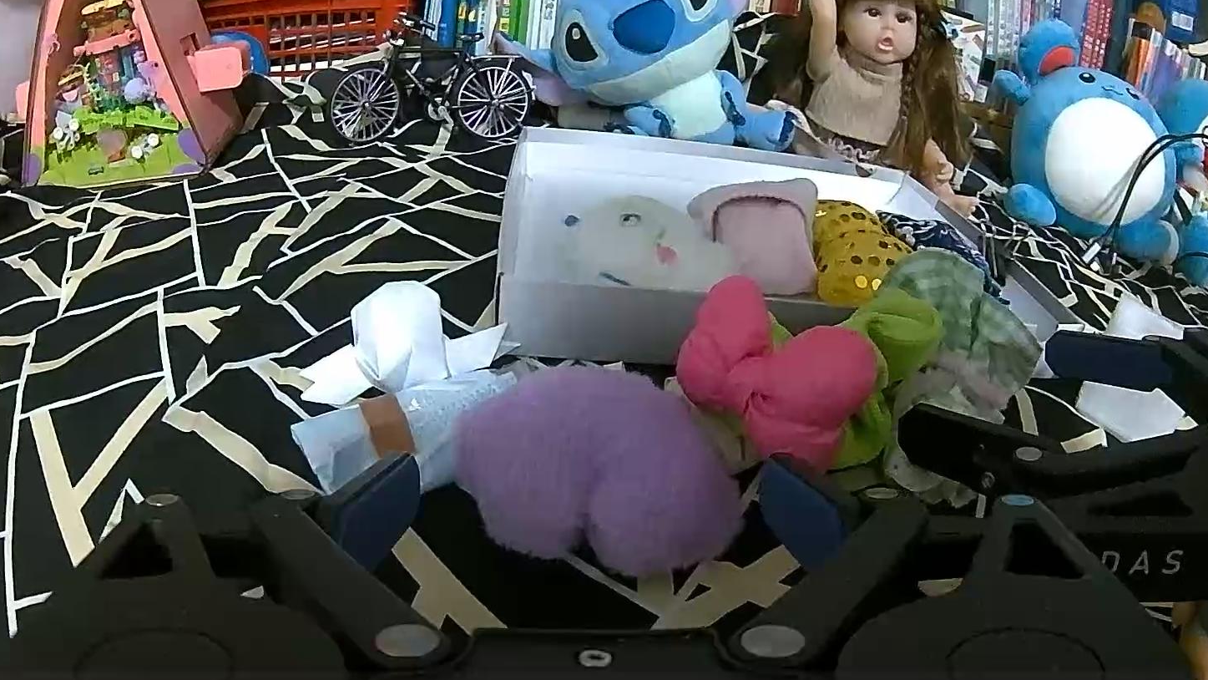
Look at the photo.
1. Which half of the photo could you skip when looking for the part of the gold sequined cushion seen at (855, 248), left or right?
left
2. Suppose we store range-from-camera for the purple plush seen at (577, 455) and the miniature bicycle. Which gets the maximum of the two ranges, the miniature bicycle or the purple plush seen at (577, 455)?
the miniature bicycle
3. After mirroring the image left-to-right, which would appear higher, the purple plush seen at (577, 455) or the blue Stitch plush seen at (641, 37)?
the blue Stitch plush
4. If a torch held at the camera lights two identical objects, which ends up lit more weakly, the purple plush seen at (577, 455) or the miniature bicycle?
the miniature bicycle
